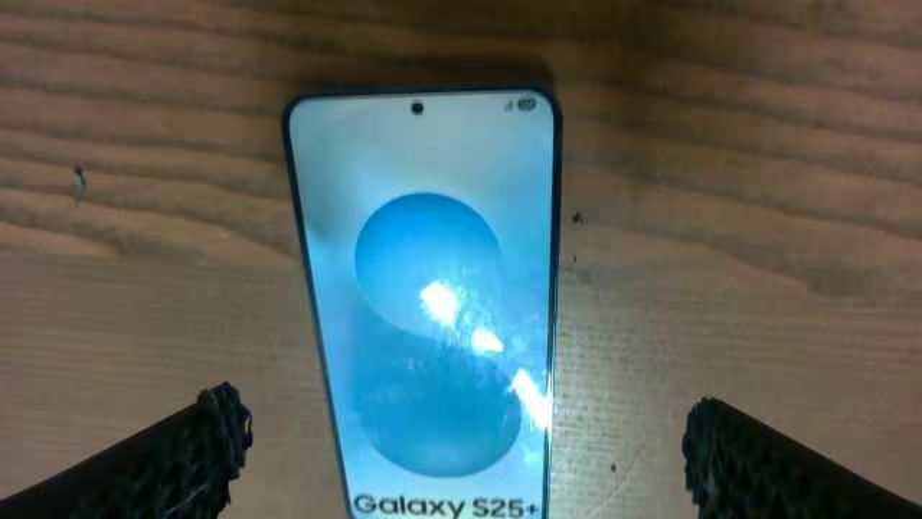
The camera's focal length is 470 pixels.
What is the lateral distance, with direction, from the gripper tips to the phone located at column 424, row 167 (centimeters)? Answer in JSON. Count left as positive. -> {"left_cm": 1.0}
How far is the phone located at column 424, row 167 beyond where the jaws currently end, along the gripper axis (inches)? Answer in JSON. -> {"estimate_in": 2.2}
